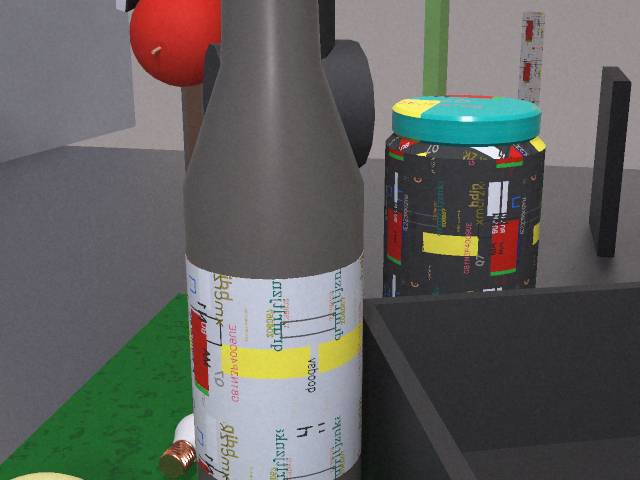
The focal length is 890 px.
Operator: Would you say the spot at pixel (206, 216) sits under 60 centimeters away from the camera?
Robot: Yes
Operator: Need the camera-distance difference: the jar at pixel (462, 195) minus the spot at pixel (535, 290).
Robot: Approximately 6.3 centimeters
Operator: Tell me how far into the scene the spot at pixel (203, 309) sits, measured from the camera.
Robot: Approximately 28.7 centimeters
Operator: Roughly how much farther back than the spot at pixel (186, 384) is the spot at pixel (3, 429)?
Robot: Approximately 163.5 centimeters
Operator: Depth to the spot at pixel (542, 221), please.
Robot: Approximately 373.6 centimeters
Operator: In the actual world, the jar at pixel (462, 195) is how far from the spot at pixel (542, 221)?
Robot: Approximately 340.8 centimeters
